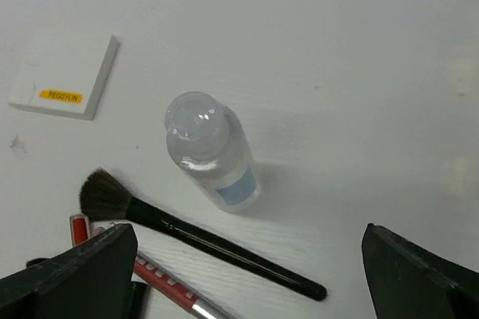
- fingertips to the long brush @ (107,201), forward component along the gripper's axis only? Use a full sentence.
- Looking down the gripper's axis, the fingertips are behind the long brush @ (107,201) by 101 mm.
- Side offset from my fingertips to the long brush @ (107,201)? Use a full sentence.
- The off-center distance of the long brush @ (107,201) from the gripper centerline is 103 mm to the left.
